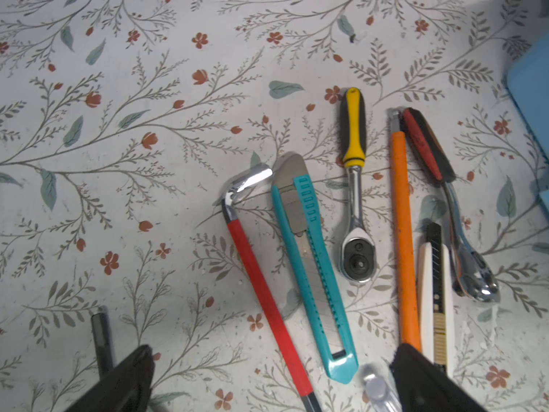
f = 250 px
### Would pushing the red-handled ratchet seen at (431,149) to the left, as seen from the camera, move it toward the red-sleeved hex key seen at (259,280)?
Yes

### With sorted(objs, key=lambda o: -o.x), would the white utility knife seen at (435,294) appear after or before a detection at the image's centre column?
Before

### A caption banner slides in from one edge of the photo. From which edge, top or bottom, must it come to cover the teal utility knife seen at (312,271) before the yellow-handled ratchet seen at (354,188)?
Bottom

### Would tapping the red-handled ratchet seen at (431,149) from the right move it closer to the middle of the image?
Yes

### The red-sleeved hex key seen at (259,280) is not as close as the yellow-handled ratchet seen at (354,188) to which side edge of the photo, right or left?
Right

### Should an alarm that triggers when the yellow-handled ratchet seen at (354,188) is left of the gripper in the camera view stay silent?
Yes

